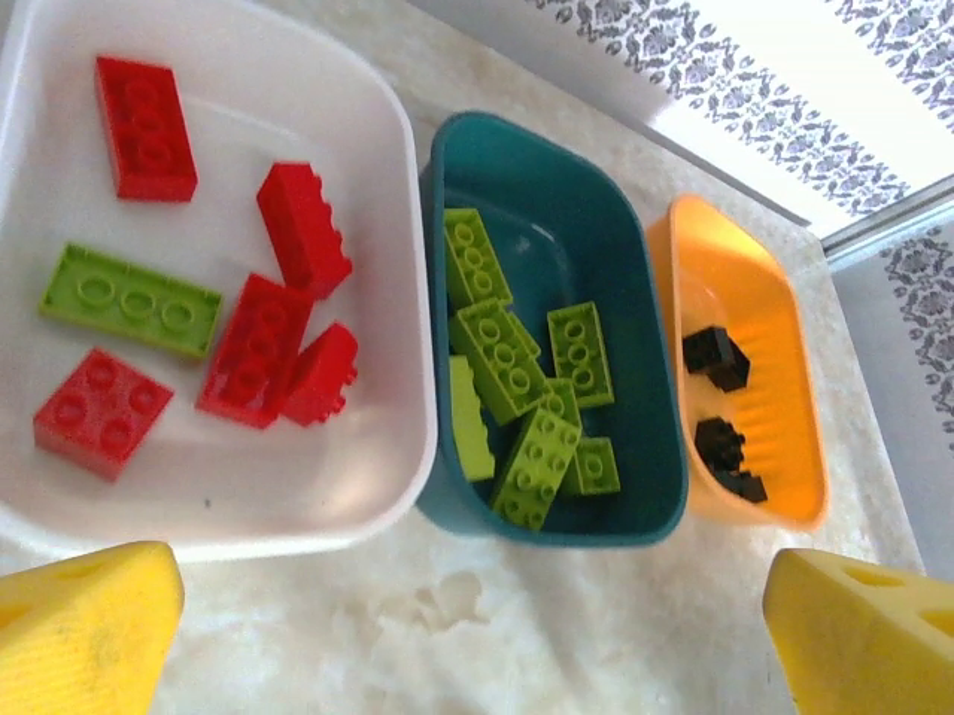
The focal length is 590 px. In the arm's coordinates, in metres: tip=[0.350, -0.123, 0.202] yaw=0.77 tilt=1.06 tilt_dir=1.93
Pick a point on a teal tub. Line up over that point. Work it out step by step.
Teal tub: pixel (564, 230)
Going straight down, the gripper lands at: (194, 622)
Gap right in the picture ≈ 0.188 m
Gap up in the picture ≈ 0.262 m
Picture right, in the arm's axes = (cos(yaw), sin(yaw)) = (cos(0.77), sin(0.77)) = (0.718, 0.696)
Picture up, in the arm's axes = (-sin(yaw), cos(yaw)) = (-0.696, 0.718)
Move = gap right × picture right + gap up × picture up = 0.188 × (0.718, 0.696) + 0.262 × (-0.696, 0.718) = (-0.047, 0.319) m
New position = tip + move = (0.350, -0.123) + (-0.047, 0.319) = (0.303, 0.196) m
Length of the move = √((-0.047)² + 0.319²) = 0.322 m
Already lined up (within 0.02 m)? 0.322 ≥ 0.02, so no
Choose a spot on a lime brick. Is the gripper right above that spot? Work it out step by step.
Lime brick: pixel (100, 291)
Going straight down, the gripper lands at: (194, 622)
Gap right in the picture ≈ -0.066 m
Gap up in the picture ≈ 0.123 m
Picture right, in the arm's axes = (cos(yaw), sin(yaw)) = (cos(0.77), sin(0.77)) = (0.718, 0.696)
Picture up, in the arm's axes = (-sin(yaw), cos(yaw)) = (-0.696, 0.718)
Move = gap right × picture right + gap up × picture up = -0.066 × (0.718, 0.696) + 0.123 × (-0.696, 0.718) = (-0.133, 0.042) m
New position = tip + move = (0.350, -0.123) + (-0.133, 0.042) = (0.217, -0.081) m
Length of the move = √((-0.133)² + 0.042²) = 0.139 m
Lined up (within 0.02 m)? 0.139 ≥ 0.02, so no
